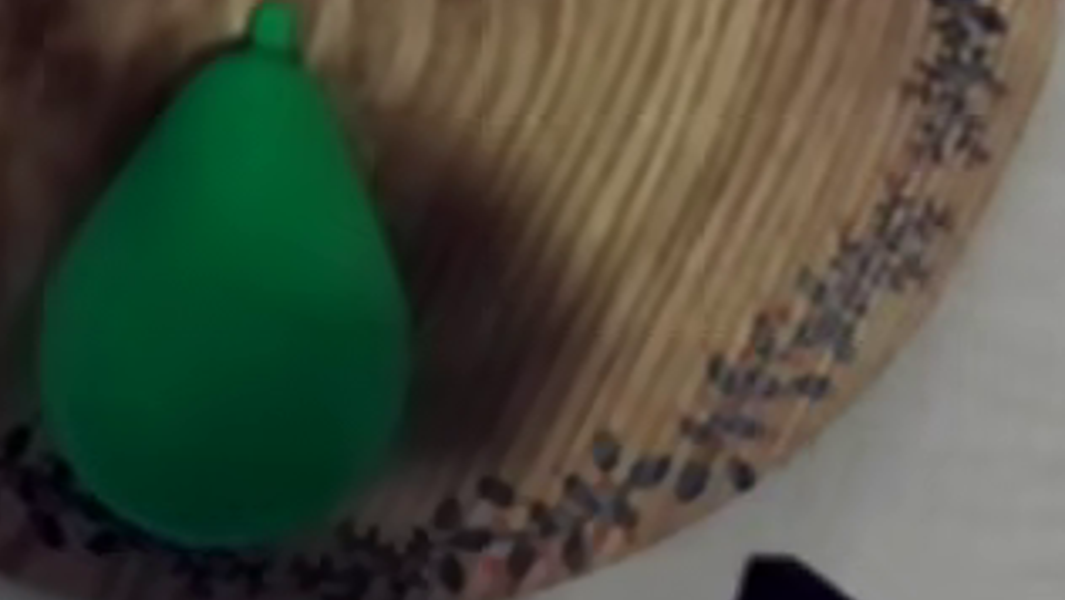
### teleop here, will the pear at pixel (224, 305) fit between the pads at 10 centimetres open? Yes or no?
Yes.

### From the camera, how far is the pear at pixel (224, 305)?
The camera is 19.1 centimetres from the pear at pixel (224, 305).

